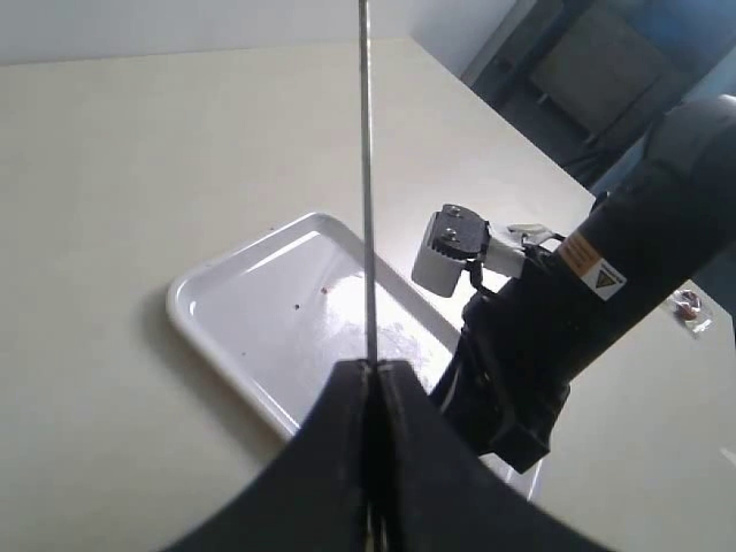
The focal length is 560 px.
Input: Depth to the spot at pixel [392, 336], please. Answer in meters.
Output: 0.423 m
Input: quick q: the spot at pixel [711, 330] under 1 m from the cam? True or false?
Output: true
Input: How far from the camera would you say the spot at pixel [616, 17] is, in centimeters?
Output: 287.7 cm
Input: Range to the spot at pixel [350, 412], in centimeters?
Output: 9.2 cm
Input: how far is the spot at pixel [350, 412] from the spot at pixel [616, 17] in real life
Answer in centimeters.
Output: 328.3 cm
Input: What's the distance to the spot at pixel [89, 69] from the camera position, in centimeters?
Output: 44.2 cm
